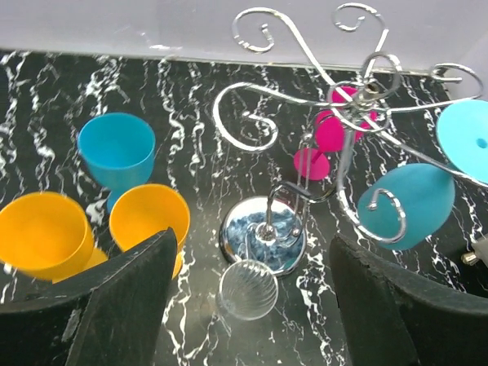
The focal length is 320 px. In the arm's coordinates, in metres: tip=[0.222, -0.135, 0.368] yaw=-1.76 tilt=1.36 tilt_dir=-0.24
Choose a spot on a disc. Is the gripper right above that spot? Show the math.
Disc: at (470, 125)
Spot straight below the gripper: (194, 323)
Offset right in the image ≈ 0.172 m
Offset up in the image ≈ 0.111 m
Image right, in the arm's axes = (cos(yaw), sin(yaw)) = (cos(-1.76), sin(-1.76)) = (-0.188, -0.982)
Image up, in the arm's axes = (-sin(yaw), cos(yaw)) = (0.982, -0.188)
Move = offset right × image right + offset up × image up = 0.172 × (-0.188, -0.982) + 0.111 × (0.982, -0.188) = (0.077, -0.190) m
Goal = tip + move = (0.222, -0.135) + (0.077, -0.190) = (0.299, -0.325) m
Length of the move = √(0.077² + (-0.190)²) = 0.205 m
Lined up (within 0.02 m)? 0.205 ≥ 0.02, so no
